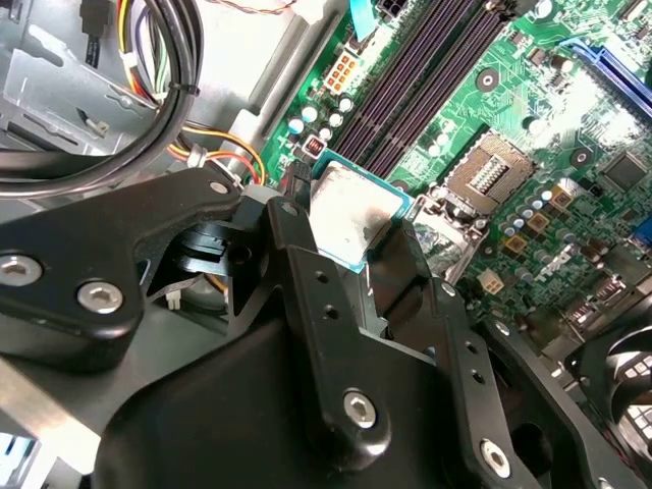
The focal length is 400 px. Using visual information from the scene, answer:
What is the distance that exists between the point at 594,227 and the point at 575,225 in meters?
0.013

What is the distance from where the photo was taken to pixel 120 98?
6.89 inches

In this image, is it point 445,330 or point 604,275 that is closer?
point 445,330

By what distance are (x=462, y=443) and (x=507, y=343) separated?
52 millimetres

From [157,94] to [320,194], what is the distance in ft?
0.334

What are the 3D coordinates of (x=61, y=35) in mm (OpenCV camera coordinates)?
(-141, -111, 214)

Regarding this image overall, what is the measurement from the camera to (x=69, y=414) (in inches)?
2.25

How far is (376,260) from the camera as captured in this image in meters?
0.153

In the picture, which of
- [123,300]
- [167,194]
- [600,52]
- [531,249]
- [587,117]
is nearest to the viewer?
[123,300]

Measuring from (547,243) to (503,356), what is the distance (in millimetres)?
178

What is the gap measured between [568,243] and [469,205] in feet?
0.244

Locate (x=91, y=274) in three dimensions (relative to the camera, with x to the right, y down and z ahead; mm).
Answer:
(-38, 5, 65)

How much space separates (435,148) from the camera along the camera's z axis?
8.95 inches

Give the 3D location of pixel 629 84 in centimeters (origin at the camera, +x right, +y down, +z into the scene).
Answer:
(15.5, -8.1, 20.3)

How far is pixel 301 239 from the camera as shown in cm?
10.4

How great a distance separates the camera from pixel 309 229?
110 mm

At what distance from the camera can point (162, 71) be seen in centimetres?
19.9

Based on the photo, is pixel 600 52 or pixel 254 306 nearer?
pixel 254 306

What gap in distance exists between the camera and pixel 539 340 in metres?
0.273

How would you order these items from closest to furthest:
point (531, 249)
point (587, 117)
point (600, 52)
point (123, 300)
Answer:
point (123, 300), point (600, 52), point (587, 117), point (531, 249)

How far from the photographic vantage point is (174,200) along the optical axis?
93mm

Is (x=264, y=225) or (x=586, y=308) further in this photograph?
(x=586, y=308)
